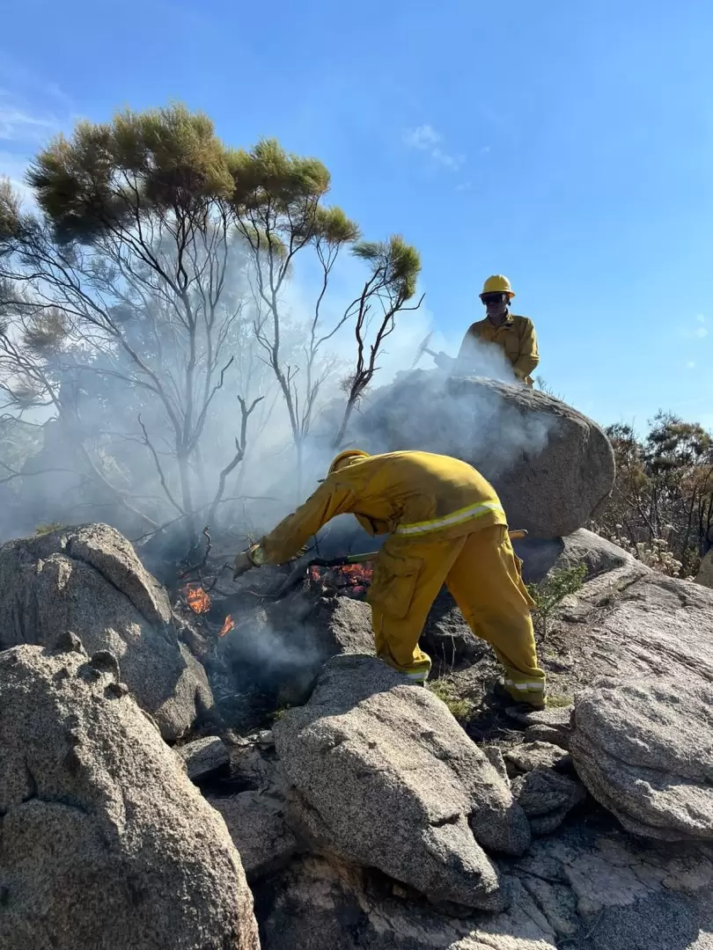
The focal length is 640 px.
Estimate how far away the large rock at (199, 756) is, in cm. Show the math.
Edges: (185, 768), (228, 747)
Real size: about 20.9 cm
Size in the image = sqrt((228 - 185)^2 + (768 - 747)^2) = 48 px
Depth = focal length * real size / size in the image = 640 * 20.9 / 48 = 278.7 cm
